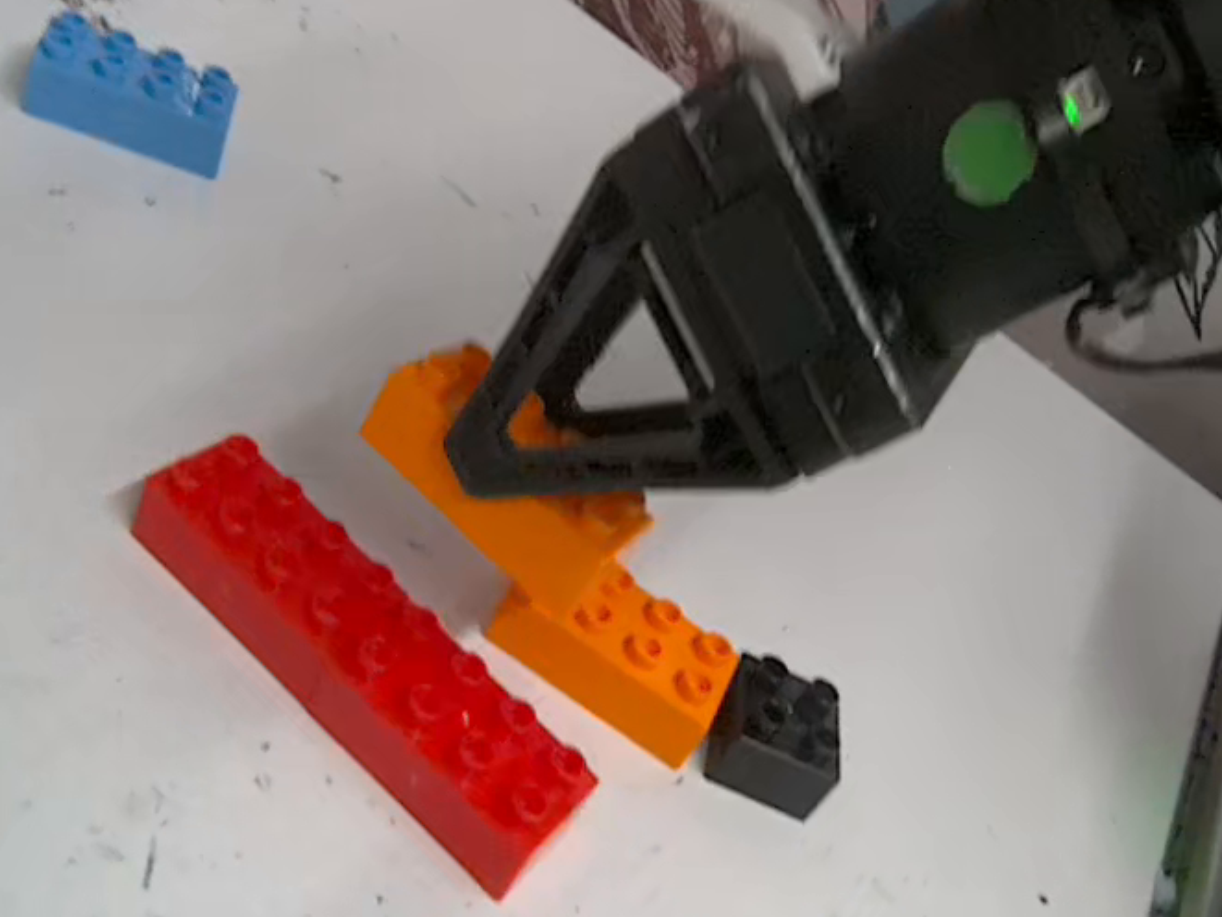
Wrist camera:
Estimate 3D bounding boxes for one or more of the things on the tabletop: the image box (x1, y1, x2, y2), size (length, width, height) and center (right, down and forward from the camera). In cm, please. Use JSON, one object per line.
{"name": "red toy brick", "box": [135, 436, 595, 899], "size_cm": [12.5, 3.1, 2.2], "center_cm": [-6.4, 4.7, 29.7]}
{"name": "black toy brick", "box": [703, 654, 839, 819], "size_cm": [3.5, 2.6, 2.2], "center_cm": [4.4, 7.4, 34.0]}

